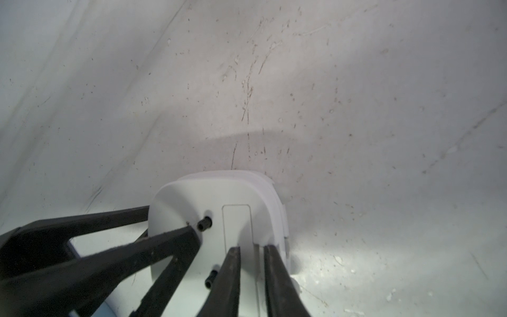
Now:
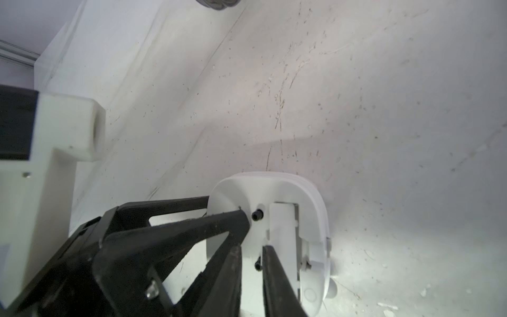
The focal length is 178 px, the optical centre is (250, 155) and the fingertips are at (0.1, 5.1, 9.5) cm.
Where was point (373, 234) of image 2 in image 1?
[343, 239]
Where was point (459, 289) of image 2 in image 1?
[422, 292]
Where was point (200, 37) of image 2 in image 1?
[152, 2]
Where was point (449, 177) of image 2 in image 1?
[421, 180]
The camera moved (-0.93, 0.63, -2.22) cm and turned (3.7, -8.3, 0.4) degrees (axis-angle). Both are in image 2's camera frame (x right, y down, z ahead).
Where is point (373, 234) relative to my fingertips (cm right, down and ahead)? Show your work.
Match in image 1: (343, 239)
Lens distortion: small
Corrected for the turn = (343, 239) rotated by (-3.7, 8.3, -0.4) degrees = (384, 262)
Disparity in y = 262 - 234 = 28 px
Pixels from centre = 262 - 155 = 107 px
Depth = (focal length * move down - pixels from centre * move ahead) / disparity = (178 * 0.63 - 107 * (-2.22)) / 28 = (112.14 - (-237.54)) / 28 = 349.68 / 28 = 12.5 cm
Right of the camera ~ 8.7 cm
Down from the camera ~ 5.2 cm
Offset = (right, down, depth) - fingertips = (8.7, 5.2, 12.5) - (0.1, 5.1, 9.5) = (8.6, 0.1, 3.0) cm
Would the fingertips close on that exact spot? no
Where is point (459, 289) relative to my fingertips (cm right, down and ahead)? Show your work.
Match in image 1: (422, 292)
Lens distortion: small
Corrected for the turn = (422, 292) rotated by (-3.7, 8.3, -0.4) degrees = (496, 338)
Disparity in y = 338 - 289 = 49 px
Pixels from centre = 338 - 155 = 183 px
Depth = (focal length * move down - pixels from centre * move ahead) / disparity = (178 * 0.63 - 183 * (-2.22)) / 49 = (112.14 - (-406.26)) / 49 = 518.4 / 49 = 10.6 cm
Right of the camera ~ 12.5 cm
Down from the camera ~ 7.5 cm
Offset = (right, down, depth) - fingertips = (12.5, 7.5, 10.6) - (0.1, 5.1, 9.5) = (12.4, 2.4, 1.1) cm
Would the fingertips close on that exact spot? no
